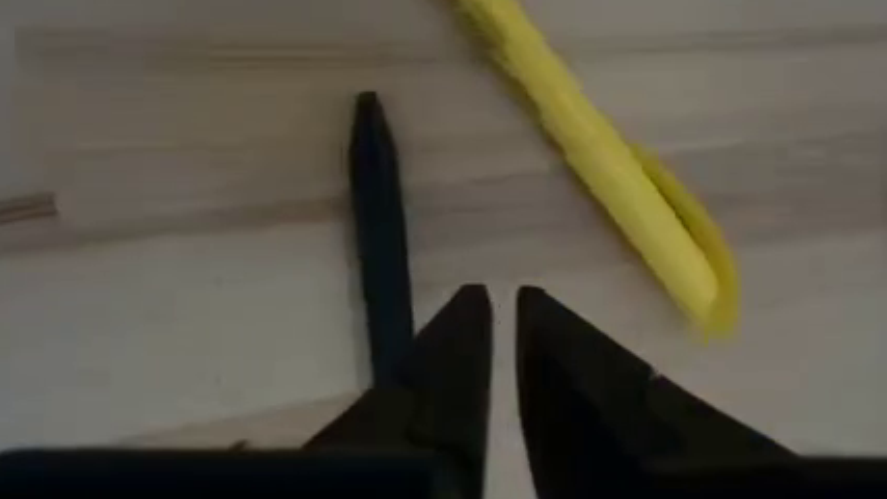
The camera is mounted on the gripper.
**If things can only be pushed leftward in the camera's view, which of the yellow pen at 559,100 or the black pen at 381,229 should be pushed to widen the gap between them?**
the black pen

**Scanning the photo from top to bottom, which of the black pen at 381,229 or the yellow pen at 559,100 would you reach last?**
the black pen

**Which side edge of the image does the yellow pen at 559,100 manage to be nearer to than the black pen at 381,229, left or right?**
right

